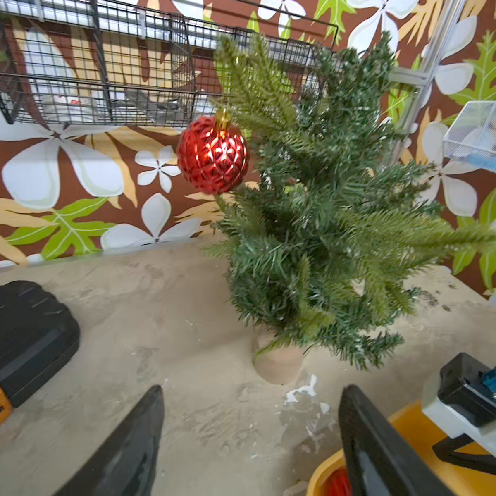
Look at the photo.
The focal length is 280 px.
Is the black case @ (9, 338) found on the right side of the jaws from the camera's view? Reply YES or NO.
Answer:
NO
What distance along the pointing axis separates the jaws from the black case @ (9, 338)?
Answer:
19.1 cm
